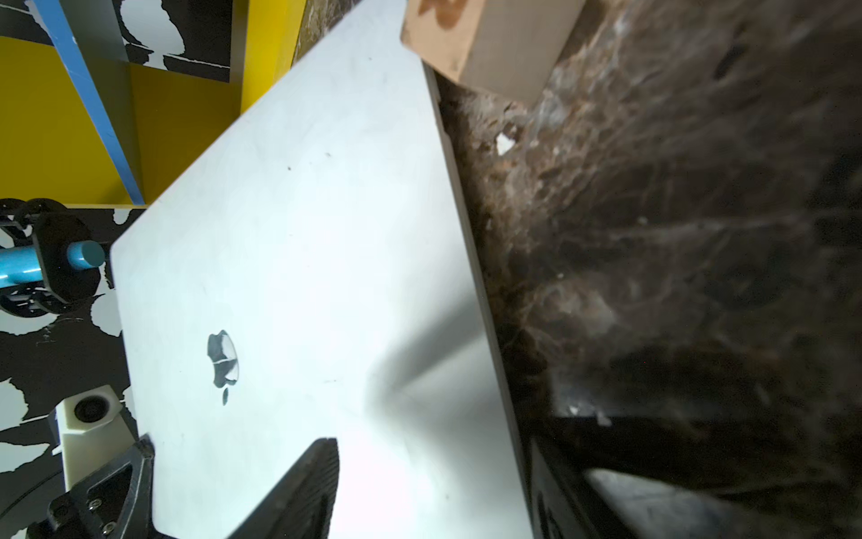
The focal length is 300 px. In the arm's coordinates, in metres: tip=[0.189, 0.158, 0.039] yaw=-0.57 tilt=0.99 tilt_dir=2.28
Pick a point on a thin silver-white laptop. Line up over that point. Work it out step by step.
Thin silver-white laptop: at (303, 256)
Going straight down, the gripper lands at: (444, 441)
Offset right in the image ≈ -0.067 m
Offset up in the image ≈ 0.050 m
Image right, in the arm's axes = (cos(yaw), sin(yaw)) = (cos(-0.57), sin(-0.57)) = (0.842, -0.540)
Image up, in the arm's axes = (-sin(yaw), cos(yaw)) = (0.540, 0.842)
Move = offset right * image right + offset up * image up = -0.067 * (0.842, -0.540) + 0.050 * (0.540, 0.842) = (-0.029, 0.078) m
Target = tip + move = (0.189, 0.158) + (-0.029, 0.078) = (0.160, 0.236) m
Distance to move = sqrt((-0.029)^2 + 0.078^2) = 0.083 m
Already lined up (within 0.02 m)? 0.083 >= 0.02, so no
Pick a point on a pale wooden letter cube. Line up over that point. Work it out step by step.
Pale wooden letter cube: at (490, 42)
Going straight down, the gripper lands at: (444, 441)
Offset right in the image ≈ 0.014 m
Offset up in the image ≈ 0.103 m
Image right, in the arm's axes = (cos(yaw), sin(yaw)) = (cos(-0.57), sin(-0.57)) = (0.842, -0.540)
Image up, in the arm's axes = (-sin(yaw), cos(yaw)) = (0.540, 0.842)
Move = offset right * image right + offset up * image up = 0.014 * (0.842, -0.540) + 0.103 * (0.540, 0.842) = (0.067, 0.079) m
Target = tip + move = (0.189, 0.158) + (0.067, 0.079) = (0.256, 0.237) m
Distance to move = sqrt(0.067^2 + 0.079^2) = 0.104 m
Already lined up (within 0.02 m)? 0.104 >= 0.02, so no
